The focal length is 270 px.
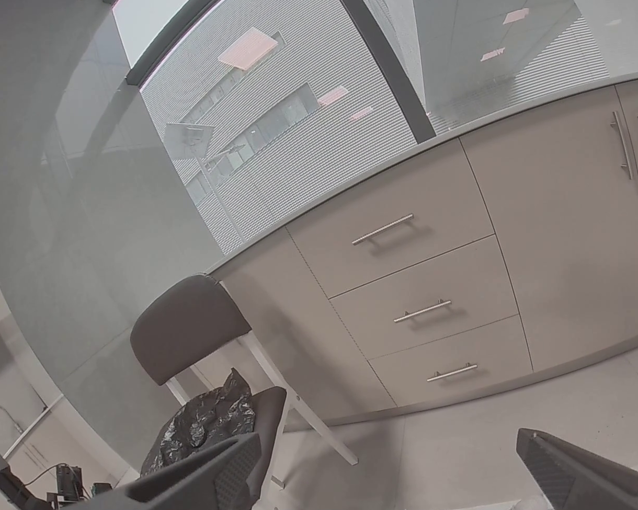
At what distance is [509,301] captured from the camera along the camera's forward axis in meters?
0.53

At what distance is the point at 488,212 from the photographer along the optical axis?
1.646ft

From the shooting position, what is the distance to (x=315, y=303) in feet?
2.44

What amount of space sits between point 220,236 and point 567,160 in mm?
1515

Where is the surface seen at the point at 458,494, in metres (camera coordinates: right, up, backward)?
(0.335, -0.620, -0.466)

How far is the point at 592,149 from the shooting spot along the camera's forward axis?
14.36 inches

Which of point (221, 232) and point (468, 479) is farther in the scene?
point (221, 232)

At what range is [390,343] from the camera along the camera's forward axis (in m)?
0.70

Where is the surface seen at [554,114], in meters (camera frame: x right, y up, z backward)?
(0.437, 0.304, -0.384)

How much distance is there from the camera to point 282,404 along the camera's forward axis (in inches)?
24.68

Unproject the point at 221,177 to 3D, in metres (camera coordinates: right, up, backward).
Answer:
(-0.486, 0.387, -1.355)

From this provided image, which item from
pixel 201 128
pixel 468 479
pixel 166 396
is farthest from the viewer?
pixel 201 128

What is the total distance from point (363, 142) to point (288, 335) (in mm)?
739

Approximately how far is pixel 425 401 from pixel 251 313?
0.62m

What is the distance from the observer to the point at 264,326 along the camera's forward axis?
0.85 m

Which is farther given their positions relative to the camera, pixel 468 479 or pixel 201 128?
pixel 201 128

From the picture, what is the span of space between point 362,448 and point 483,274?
756 mm

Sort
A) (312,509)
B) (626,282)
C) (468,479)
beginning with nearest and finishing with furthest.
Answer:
(626,282), (468,479), (312,509)

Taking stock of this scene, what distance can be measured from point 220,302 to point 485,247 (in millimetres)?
643

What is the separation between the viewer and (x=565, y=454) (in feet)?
0.14

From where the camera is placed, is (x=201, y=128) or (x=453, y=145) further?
(x=201, y=128)

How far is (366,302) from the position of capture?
683 millimetres

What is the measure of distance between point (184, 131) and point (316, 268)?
46.41 inches
